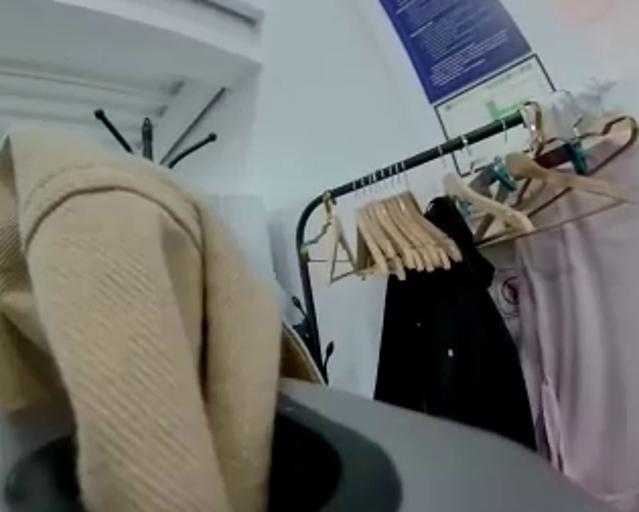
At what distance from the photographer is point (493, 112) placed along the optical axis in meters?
0.719

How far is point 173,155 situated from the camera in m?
1.919

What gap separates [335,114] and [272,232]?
0.532 m

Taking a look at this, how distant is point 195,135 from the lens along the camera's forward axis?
5.564 ft

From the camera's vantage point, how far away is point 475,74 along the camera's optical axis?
28.66 inches

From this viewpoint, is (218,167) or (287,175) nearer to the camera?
(287,175)

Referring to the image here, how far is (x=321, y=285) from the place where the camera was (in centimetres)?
112.5

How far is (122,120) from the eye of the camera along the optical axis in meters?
1.678

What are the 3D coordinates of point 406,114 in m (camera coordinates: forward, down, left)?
(0.869, -0.398, -0.270)

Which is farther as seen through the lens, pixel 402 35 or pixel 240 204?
pixel 240 204

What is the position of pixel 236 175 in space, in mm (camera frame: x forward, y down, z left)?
(1436, -395, 397)

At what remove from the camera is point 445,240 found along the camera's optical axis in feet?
1.694

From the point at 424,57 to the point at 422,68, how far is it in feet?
0.103

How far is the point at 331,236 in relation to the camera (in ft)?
2.498

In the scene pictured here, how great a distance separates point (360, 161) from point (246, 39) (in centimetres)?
89.0

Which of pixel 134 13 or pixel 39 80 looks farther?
pixel 39 80

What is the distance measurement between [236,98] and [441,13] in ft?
3.421

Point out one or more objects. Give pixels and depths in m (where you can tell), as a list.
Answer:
- clothes rail (455,143): 0.627 m
- beige garment (118,366)
